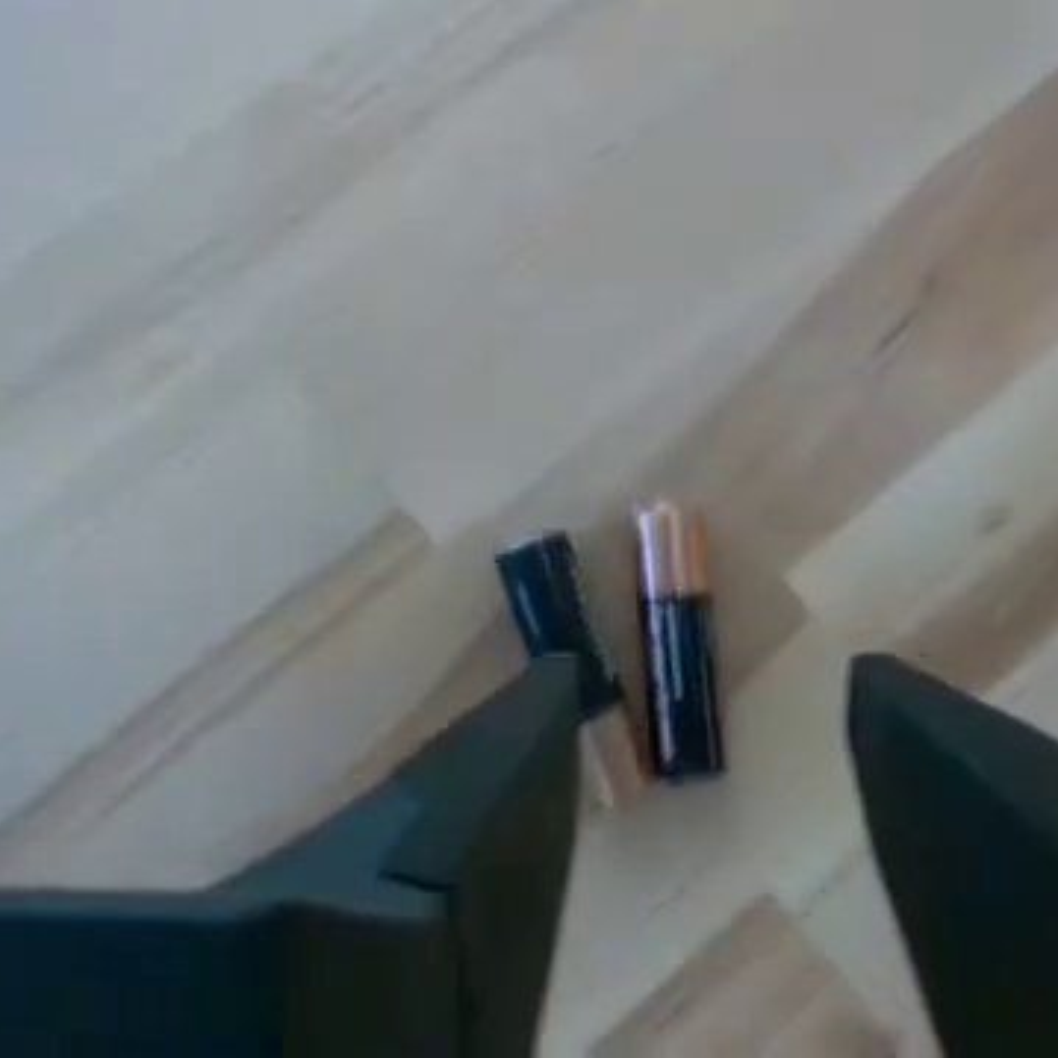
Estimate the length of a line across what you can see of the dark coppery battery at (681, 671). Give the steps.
True size ~ 4.9 cm
Edge pixels: (670, 504), (688, 778)
Size in pixels = sqrt((688 - 670)**2 + (778 - 504)**2) = 275 px
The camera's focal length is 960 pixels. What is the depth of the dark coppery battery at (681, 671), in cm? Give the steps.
Depth = focal length * true size / size in pixels = 960 * 4.9 / 275 = 17.1 cm
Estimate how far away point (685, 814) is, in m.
0.180
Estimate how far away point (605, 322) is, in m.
0.182
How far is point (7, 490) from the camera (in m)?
0.168
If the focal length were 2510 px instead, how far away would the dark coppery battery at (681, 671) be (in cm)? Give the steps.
Depth = focal length * true size / size in pixels = 2510 * 4.9 / 275 = 44.7 cm
